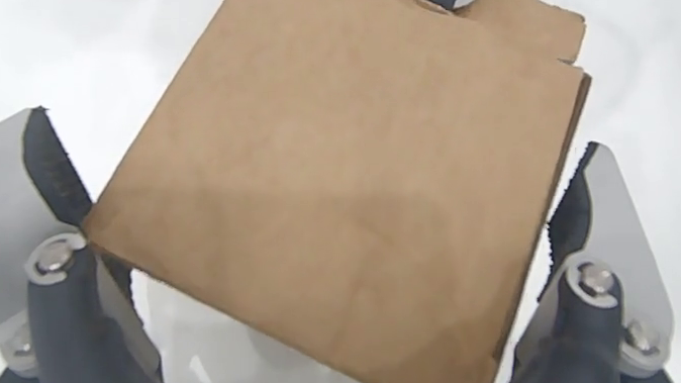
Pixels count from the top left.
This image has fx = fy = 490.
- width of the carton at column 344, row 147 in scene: 86mm
